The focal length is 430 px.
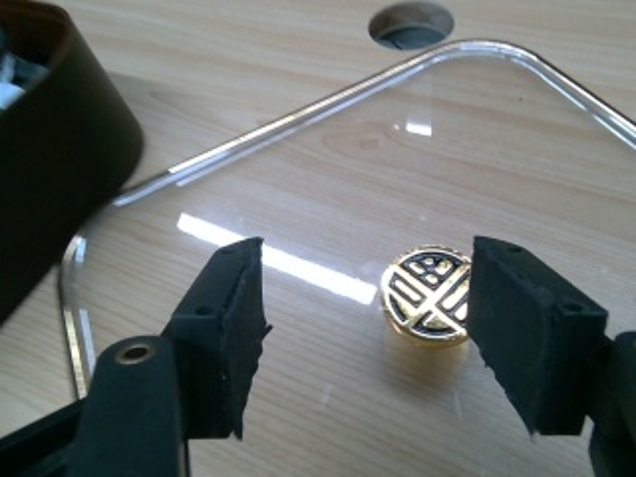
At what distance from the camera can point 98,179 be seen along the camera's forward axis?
0.668ft

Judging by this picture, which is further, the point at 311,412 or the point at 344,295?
the point at 344,295

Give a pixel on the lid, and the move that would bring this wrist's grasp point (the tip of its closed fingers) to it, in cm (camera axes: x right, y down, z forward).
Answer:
(464,158), offset (5.5, -4.3, 8.2)

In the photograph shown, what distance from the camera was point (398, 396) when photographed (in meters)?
0.146

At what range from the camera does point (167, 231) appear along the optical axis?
0.198m

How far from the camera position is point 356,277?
17.2cm

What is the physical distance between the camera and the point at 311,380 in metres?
0.153

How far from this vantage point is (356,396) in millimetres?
148

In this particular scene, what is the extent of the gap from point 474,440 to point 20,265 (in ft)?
0.618

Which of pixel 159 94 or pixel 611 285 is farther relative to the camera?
pixel 159 94

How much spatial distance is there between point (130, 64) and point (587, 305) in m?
0.288

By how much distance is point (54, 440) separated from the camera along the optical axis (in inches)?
2.47

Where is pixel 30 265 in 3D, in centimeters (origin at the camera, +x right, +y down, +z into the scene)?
(-12.3, 1.2, 18.8)

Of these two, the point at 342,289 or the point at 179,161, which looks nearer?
the point at 342,289

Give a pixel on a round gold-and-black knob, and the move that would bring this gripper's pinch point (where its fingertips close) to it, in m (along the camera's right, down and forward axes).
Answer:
(426, 297), offset (0.023, 0.013, 0.028)

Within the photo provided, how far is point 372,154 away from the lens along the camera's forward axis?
0.204 m

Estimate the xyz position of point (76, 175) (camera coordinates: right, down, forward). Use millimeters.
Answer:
(-107, -28, 193)

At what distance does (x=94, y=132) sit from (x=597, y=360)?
20.4 centimetres

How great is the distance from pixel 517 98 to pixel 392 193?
8.3 cm
